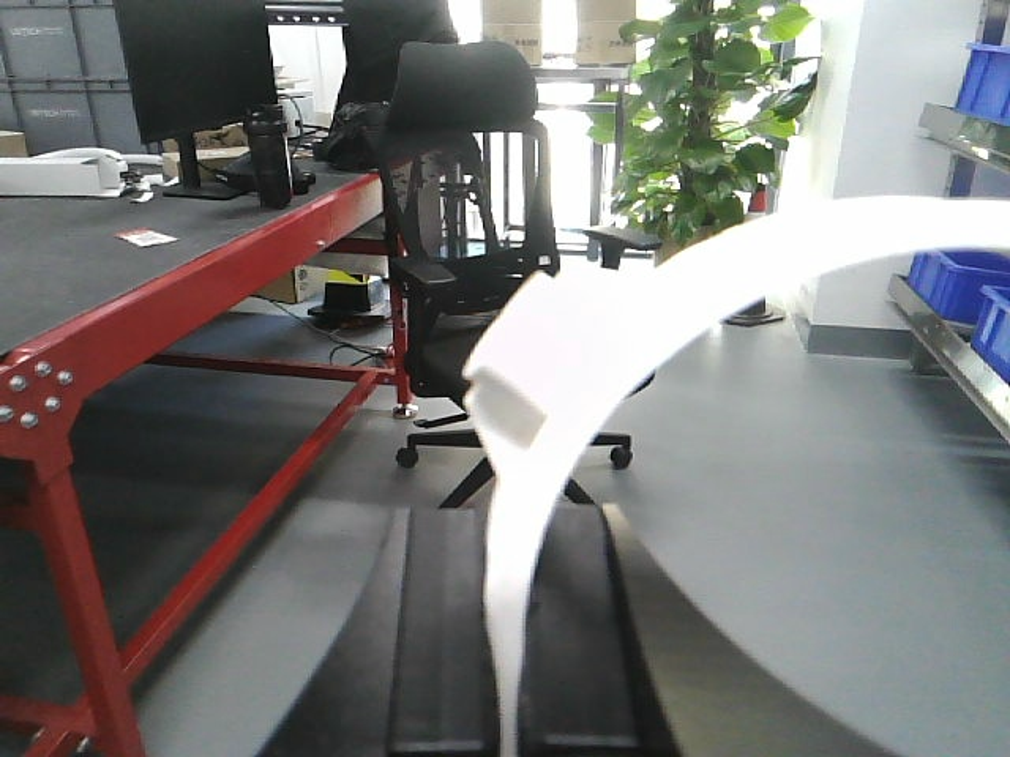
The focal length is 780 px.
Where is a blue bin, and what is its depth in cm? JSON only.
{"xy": [983, 98], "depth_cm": 191.9}
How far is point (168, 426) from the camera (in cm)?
239.9
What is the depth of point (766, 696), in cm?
7.0
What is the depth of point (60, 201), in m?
1.77
